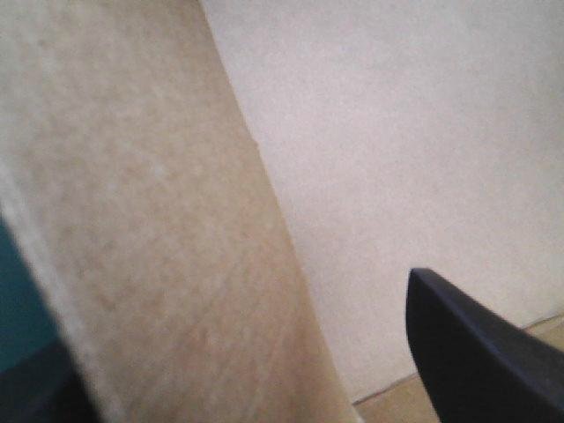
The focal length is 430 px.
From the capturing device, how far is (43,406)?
0.211 ft

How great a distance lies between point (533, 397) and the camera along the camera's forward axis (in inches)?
2.54

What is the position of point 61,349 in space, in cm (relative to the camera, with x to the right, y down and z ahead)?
(-4.0, 2.9, 8.1)

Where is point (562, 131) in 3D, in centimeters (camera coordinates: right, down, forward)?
(12.4, -2.6, 19.3)

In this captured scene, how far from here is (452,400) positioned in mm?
94

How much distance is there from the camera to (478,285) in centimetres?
20.0

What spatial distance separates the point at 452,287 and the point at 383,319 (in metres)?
0.10

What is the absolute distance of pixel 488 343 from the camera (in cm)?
8.0

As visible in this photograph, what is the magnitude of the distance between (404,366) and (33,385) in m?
0.17

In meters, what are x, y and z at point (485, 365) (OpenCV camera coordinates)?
(0.037, 0.032, 0.080)

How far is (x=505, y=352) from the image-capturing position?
7.7 cm

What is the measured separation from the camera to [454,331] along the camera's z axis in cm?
9.2

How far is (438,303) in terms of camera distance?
3.88 inches

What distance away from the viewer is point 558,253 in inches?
8.15

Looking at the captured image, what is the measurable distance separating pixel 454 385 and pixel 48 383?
0.256ft
